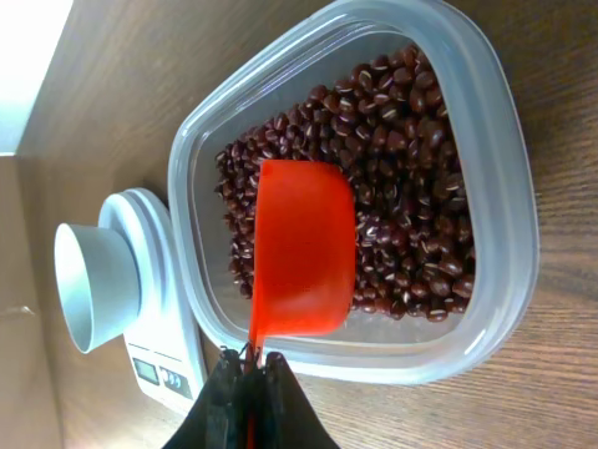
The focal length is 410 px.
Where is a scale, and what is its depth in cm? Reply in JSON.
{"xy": [147, 313], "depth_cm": 36.1}
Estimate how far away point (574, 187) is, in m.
0.140
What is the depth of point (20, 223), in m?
1.081
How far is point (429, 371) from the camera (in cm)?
11.4
